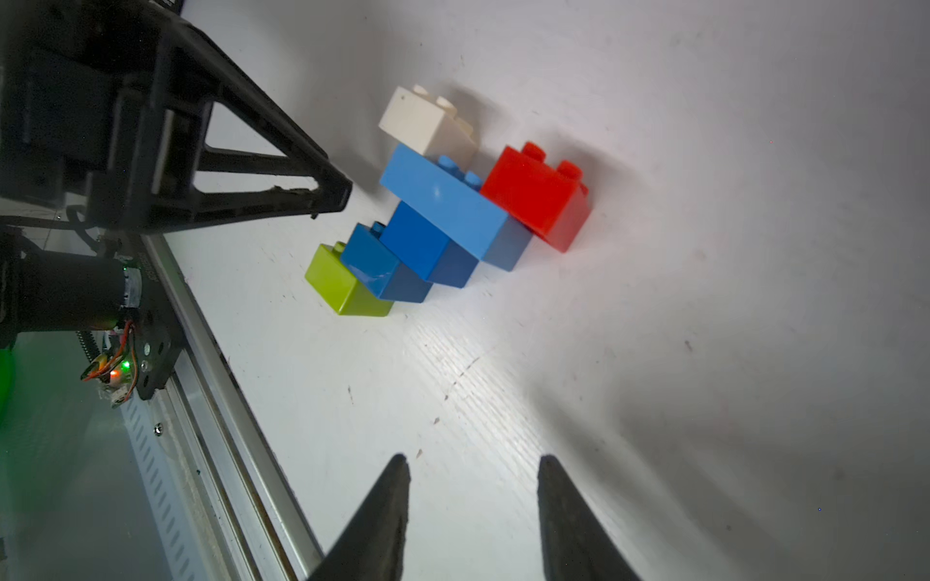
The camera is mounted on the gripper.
Q: In a straight line, how far is the lime green brick located at [337, 285] from the fingertips? Report lengths in m. Reply in plain English.
A: It's 0.100 metres.
Q: State the lateral offset of the white studded plastic brick located at [421, 122] with respect to the gripper tips. Report lengths in m. Reply in plain English.
A: Probably 0.019 metres to the left.
Q: If the end effector travels 0.1 metres straight along where it's pointed, does it stop short of the white studded plastic brick located at [421, 122]?
A: no
